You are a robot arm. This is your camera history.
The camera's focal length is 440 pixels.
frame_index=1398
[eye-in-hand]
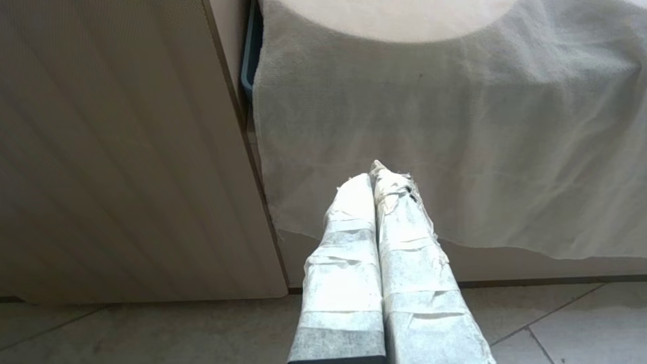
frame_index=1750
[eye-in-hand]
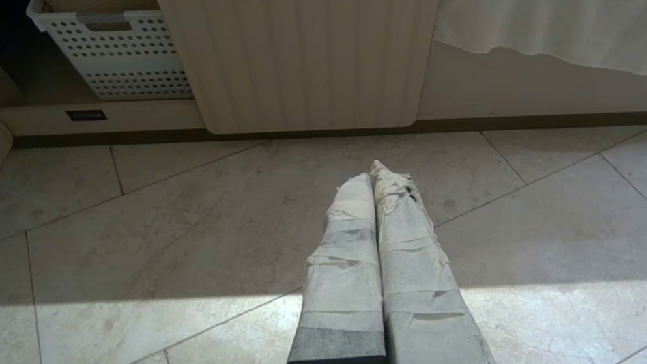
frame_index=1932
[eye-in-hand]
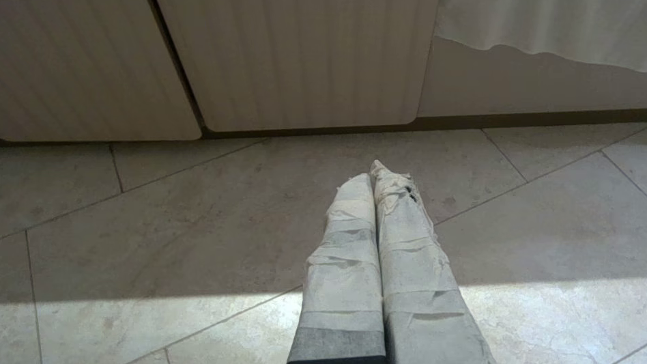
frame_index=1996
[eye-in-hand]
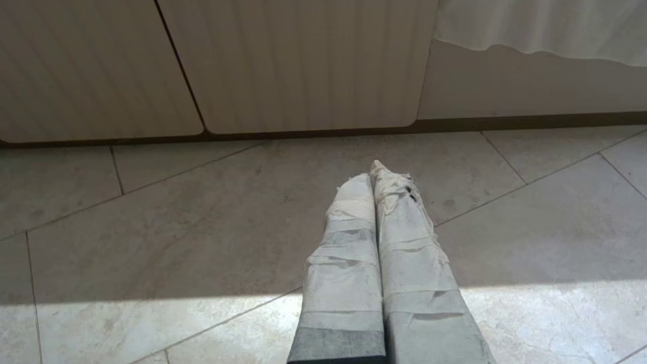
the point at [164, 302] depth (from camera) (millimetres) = 762
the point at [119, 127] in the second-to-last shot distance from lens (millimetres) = 907
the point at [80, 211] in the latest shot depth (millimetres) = 879
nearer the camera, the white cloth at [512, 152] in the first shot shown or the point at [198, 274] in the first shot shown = white cloth at [512, 152] in the first shot shown
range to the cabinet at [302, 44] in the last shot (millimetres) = 734
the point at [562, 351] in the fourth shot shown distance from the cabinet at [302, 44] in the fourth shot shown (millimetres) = 652
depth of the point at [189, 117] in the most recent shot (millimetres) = 888
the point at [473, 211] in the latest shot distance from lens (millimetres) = 833
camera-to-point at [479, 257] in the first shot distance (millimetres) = 623
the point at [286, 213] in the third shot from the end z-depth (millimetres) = 853
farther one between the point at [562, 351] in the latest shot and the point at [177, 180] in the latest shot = point at [177, 180] in the latest shot
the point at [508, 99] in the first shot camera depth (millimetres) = 369
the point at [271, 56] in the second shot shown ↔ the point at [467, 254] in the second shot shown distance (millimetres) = 487
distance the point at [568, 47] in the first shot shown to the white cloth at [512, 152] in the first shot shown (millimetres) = 101
